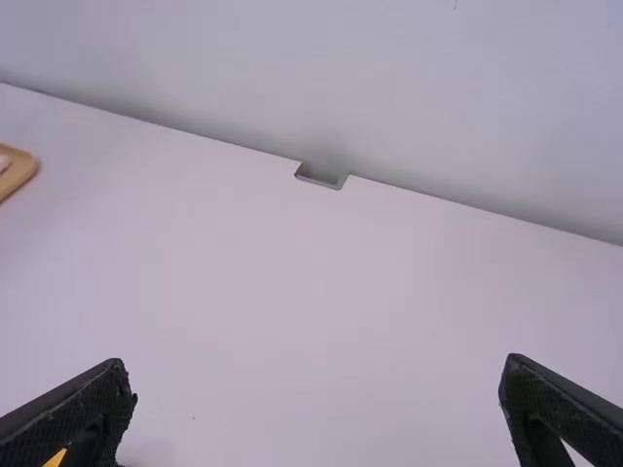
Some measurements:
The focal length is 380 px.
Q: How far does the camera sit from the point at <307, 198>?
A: 18.1in.
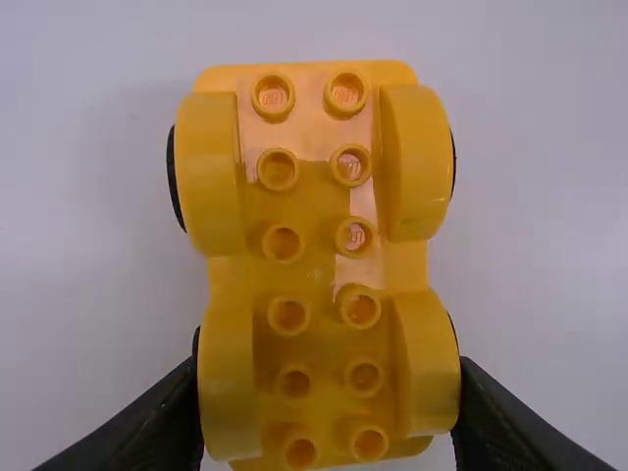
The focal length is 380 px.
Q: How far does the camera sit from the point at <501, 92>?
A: 4.8in.
